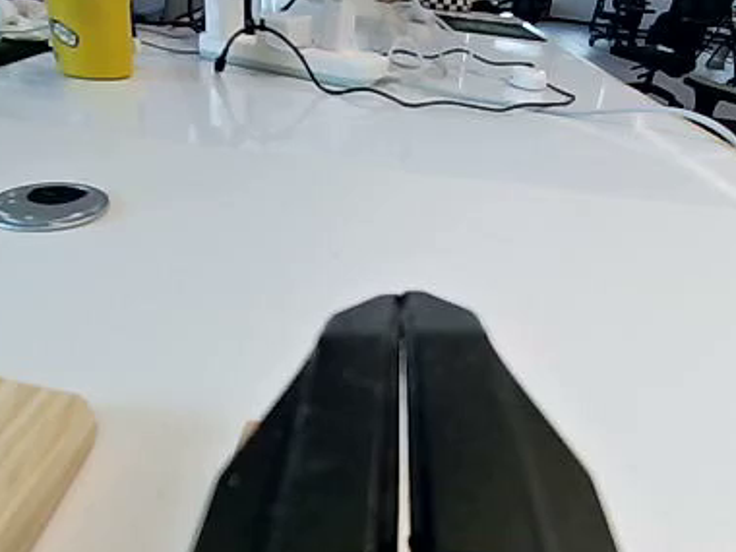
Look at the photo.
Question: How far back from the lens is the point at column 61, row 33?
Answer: 56.5 centimetres

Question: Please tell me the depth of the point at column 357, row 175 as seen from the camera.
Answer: 42.5 centimetres

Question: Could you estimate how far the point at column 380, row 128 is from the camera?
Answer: 54.2 centimetres

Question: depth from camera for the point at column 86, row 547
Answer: 15.6 centimetres

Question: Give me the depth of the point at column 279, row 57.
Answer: 72.1 centimetres

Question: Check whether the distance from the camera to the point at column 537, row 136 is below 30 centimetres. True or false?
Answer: False

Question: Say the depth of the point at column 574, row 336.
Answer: 26.7 centimetres

